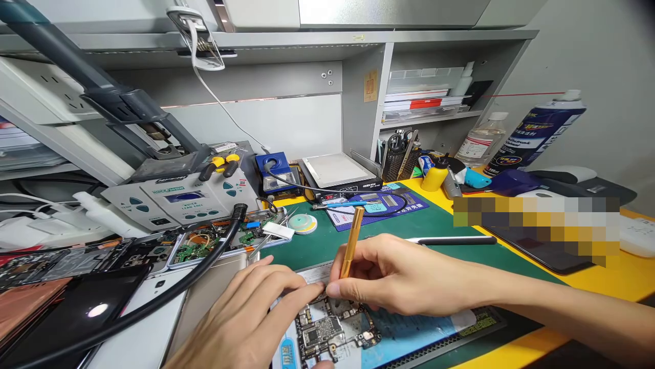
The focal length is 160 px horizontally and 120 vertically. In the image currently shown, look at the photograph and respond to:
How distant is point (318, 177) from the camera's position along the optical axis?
0.367 m

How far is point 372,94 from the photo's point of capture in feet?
1.086

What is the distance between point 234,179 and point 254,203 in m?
0.075

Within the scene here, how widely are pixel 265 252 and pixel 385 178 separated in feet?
1.082

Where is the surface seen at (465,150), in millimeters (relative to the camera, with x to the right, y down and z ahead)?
(379, -122, 442)

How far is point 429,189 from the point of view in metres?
0.373

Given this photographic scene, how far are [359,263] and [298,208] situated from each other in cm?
19.6

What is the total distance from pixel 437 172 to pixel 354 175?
0.559 feet

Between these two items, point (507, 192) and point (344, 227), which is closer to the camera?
point (344, 227)

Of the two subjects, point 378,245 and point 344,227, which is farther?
point 344,227

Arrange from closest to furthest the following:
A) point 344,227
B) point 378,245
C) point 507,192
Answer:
point 378,245, point 344,227, point 507,192

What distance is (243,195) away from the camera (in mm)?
298

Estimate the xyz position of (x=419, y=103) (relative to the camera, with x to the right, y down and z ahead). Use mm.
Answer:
(199, -224, 343)

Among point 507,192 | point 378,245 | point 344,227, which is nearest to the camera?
point 378,245

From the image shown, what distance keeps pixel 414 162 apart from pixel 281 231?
0.351 metres

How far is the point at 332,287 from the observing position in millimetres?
149

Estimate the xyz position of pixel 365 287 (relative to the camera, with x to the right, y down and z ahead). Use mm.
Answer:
(33, 113, 136)

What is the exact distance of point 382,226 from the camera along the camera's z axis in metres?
0.295

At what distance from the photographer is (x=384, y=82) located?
0.302 meters

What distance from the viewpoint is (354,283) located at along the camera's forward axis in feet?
0.470

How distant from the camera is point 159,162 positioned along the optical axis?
0.889ft

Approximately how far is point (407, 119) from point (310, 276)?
43.2 centimetres
